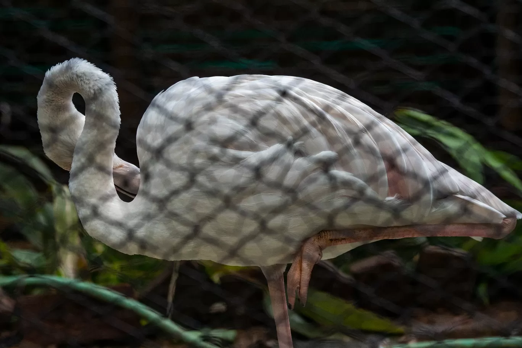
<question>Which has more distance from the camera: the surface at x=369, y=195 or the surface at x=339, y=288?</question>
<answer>the surface at x=339, y=288</answer>
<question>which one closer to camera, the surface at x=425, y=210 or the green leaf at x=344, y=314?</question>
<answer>the surface at x=425, y=210</answer>
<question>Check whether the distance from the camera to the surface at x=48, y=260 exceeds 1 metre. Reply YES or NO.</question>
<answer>YES</answer>
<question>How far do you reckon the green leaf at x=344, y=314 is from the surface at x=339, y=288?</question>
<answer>0.15 metres</answer>
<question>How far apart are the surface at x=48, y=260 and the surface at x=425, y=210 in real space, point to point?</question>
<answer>0.69 metres</answer>
